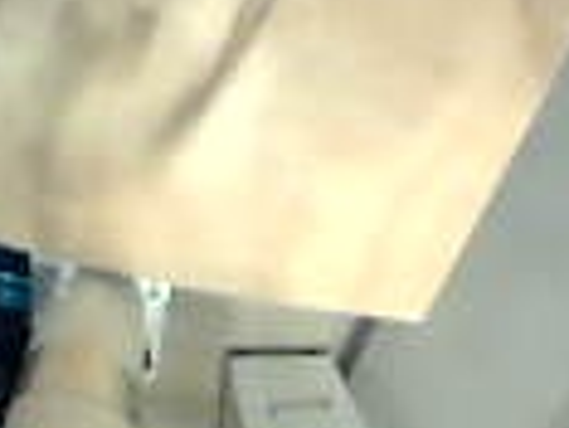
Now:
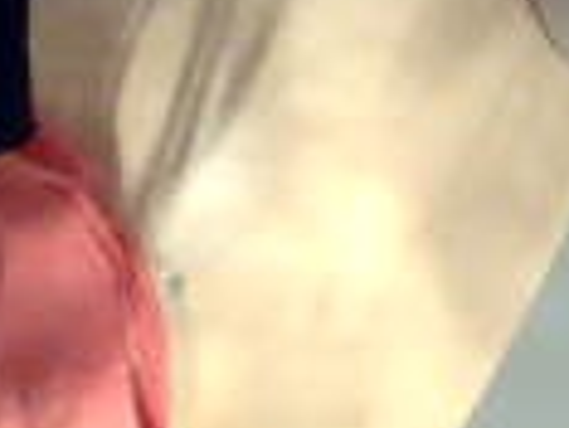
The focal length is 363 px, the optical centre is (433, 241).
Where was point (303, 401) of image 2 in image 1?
[416, 15]
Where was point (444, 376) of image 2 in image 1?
[506, 72]
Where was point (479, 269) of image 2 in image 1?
out of view
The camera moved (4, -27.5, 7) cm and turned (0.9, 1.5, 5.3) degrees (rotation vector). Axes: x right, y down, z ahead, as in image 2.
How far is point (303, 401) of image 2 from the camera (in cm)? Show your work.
Match in image 1: (416, 15)
Lens distortion: too large to triangulate
Depth by eye ≈ 20.1 cm
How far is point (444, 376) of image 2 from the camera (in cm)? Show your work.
Match in image 1: (506, 72)
Lens distortion: too large to triangulate
Depth by eye ≈ 27.4 cm
